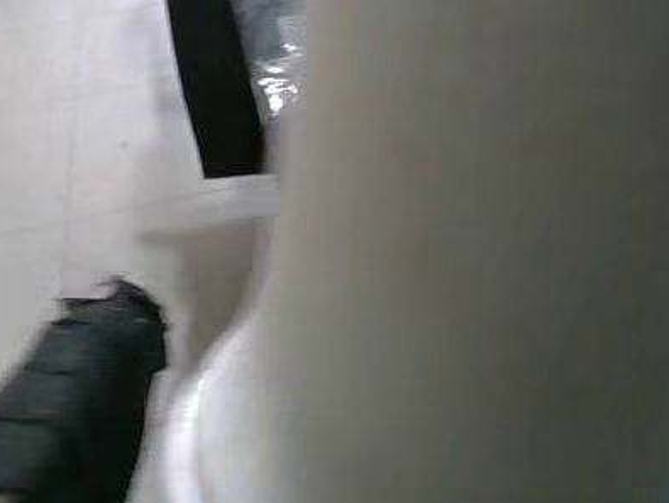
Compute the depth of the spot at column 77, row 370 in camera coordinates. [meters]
approx. 0.077 meters
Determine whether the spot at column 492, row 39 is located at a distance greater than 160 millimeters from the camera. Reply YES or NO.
NO
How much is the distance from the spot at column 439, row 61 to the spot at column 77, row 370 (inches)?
approx. 2.1 inches
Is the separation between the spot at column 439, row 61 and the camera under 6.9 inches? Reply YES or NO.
YES
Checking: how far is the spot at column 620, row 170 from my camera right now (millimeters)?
approx. 74 millimeters
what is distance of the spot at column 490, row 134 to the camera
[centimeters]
approx. 7.6 centimeters
